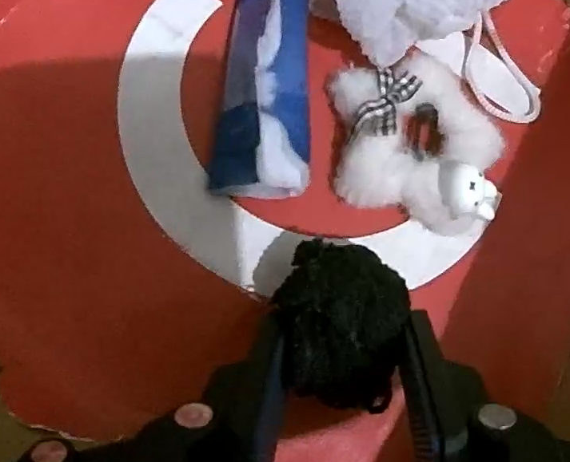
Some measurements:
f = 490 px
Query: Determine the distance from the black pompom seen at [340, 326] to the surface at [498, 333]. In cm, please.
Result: 5.8
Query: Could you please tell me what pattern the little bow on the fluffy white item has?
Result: Black and white checks
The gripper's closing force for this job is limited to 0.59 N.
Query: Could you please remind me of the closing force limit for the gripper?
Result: 0.59 N
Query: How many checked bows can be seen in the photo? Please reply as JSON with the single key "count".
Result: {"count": 1}
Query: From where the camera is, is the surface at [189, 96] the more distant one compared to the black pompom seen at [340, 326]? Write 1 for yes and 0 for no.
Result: 1
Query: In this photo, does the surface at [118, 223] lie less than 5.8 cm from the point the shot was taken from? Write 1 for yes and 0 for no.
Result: 0
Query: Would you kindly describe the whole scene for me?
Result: Several soft items rest on a red surface marked with a curved white band. Towards the top are a rolled or folded blue and white item, a fluffy white item with a bow and a small white animal-like head, and part of another white, ruffled item. A fuzzy black ball sits between the dark gripper fingers at the bottom.
